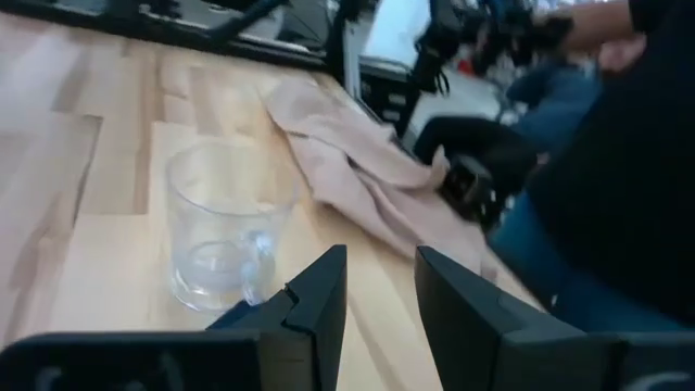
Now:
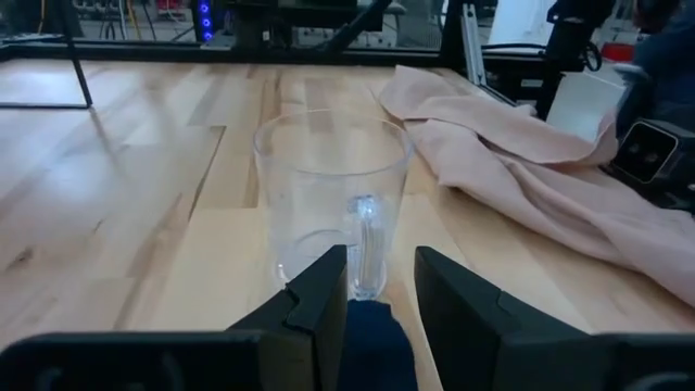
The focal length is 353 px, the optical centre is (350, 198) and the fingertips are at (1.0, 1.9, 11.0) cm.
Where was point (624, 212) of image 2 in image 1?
[441, 228]
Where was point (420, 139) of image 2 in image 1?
[301, 154]
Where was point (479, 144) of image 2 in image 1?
[348, 167]
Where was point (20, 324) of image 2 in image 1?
out of view
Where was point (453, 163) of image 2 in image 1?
[326, 181]
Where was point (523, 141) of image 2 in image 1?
[382, 165]
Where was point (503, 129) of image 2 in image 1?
[368, 154]
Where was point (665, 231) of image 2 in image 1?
[460, 245]
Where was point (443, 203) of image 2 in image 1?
[315, 211]
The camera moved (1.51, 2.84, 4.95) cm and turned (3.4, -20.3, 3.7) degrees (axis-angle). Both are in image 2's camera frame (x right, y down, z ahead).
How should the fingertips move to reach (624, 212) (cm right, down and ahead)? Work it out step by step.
Same point in image 1: (441, 228)
Lens distortion: small
Without the rotation = (441, 228) rotated by (-3.4, 20.3, -3.7) degrees = (599, 245)
Disparity in y = 245 - 212 = 33 px
Pixels from centre = 245 - 198 = 47 px
Depth = (focal length * move down - pixels from centre * move ahead) / disparity = (353 * 2.84 - 47 * 4.95) / 33 = (1002.52 - 232.65) / 33 = 769.87 / 33 = 23.3 cm
Right of the camera ≈ 18.4 cm
Down from the camera ≈ 0.9 cm
From the fingertips = (right, down, depth) - fingertips = (18.4, 0.9, 23.3) - (1.0, 1.9, 11.0) = (17.4, -1.0, 12.3) cm
Would closing now pinch that exact spot? no
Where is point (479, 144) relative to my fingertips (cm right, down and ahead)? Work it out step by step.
Same point in image 1: (348, 167)
Lens distortion: small
Without the rotation = (348, 167) rotated by (-3.4, 20.3, -3.7) degrees = (477, 183)
Disparity in y = 183 - 144 = 39 px
Pixels from centre = 183 - 198 = -15 px
Depth = (focal length * move down - pixels from centre * move ahead) / disparity = (353 * 2.84 - (-15) * 4.95) / 39 = (1002.52 - (-74.25)) / 39 = 1076.77 / 39 = 27.6 cm
Right of the camera = (x - centre x) * depth / focal length = (479 - 350) * 27.6 / 353 = 10.1 cm
Down from the camera = (y - centre y) * depth / focal length = (144 - 198) * 27.6 / 353 = -4.2 cm
From the fingertips = (right, down, depth) - fingertips = (10.1, -4.2, 27.6) - (1.0, 1.9, 11.0) = (9.1, -6.1, 16.6) cm
Would closing now pinch that exact spot? no
